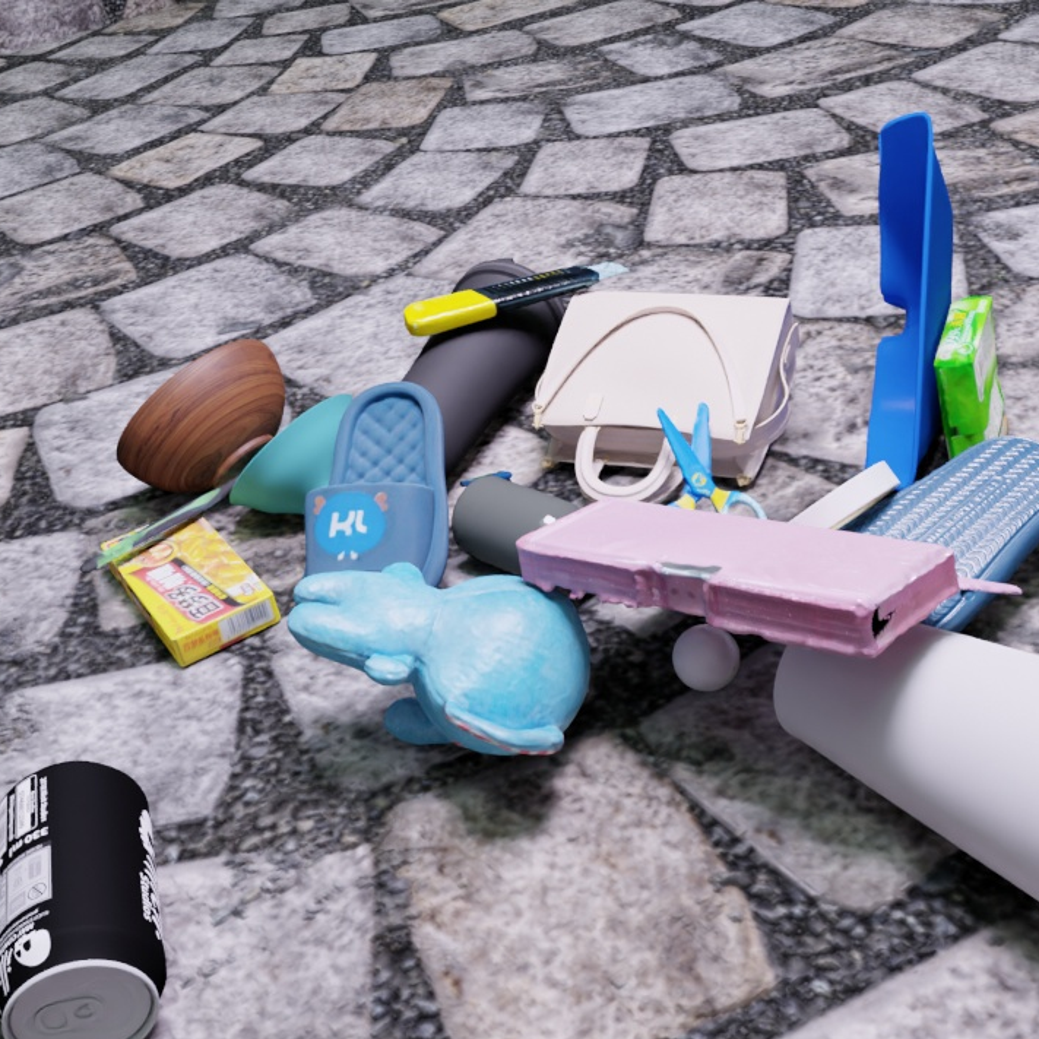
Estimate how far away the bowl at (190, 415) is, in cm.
104.6
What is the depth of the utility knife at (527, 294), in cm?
106.0
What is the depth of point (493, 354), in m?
1.028
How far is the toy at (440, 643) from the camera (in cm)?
78.1
